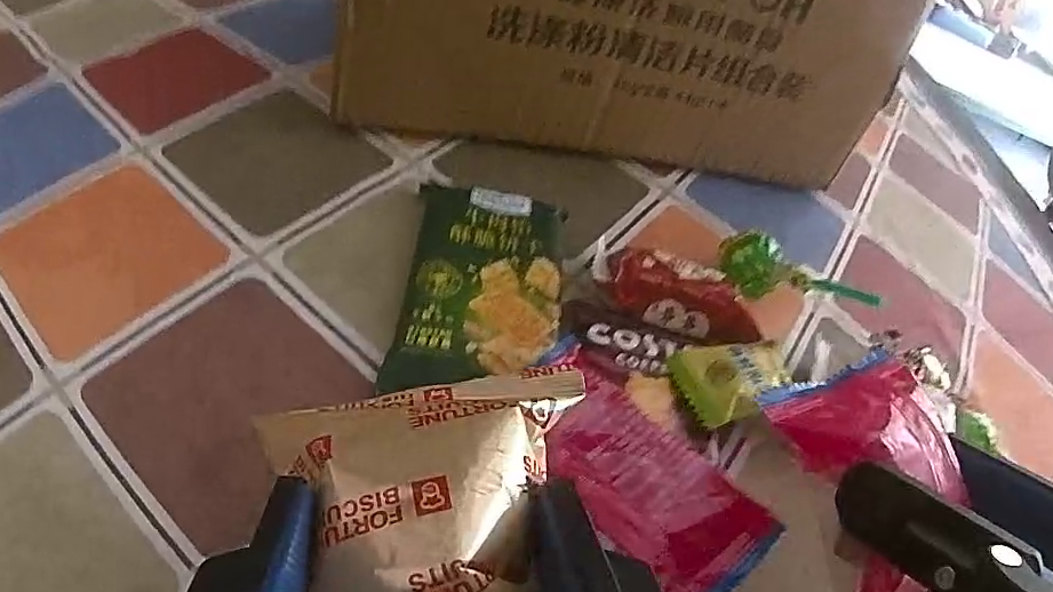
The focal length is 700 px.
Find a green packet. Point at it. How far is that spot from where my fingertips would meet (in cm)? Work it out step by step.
Where the fingertips would meet: pixel (421, 502), depth ≈ 13.1 cm
Green packet: pixel (479, 308), depth ≈ 20.4 cm
Ahead = object depth − fingertip depth = 20.4 − 13.1 = 7.3 cm
Right of the fingertips ≈ 1.7 cm
Down from the fingertips ≈ -3.8 cm
Straight-line distance = √(ahead² + right² + down²) = √(7.3² + 1.7² + (-3.8)²) = 8.4 cm
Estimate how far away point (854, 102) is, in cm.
24.4
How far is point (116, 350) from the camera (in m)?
0.190
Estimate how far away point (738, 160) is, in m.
0.273
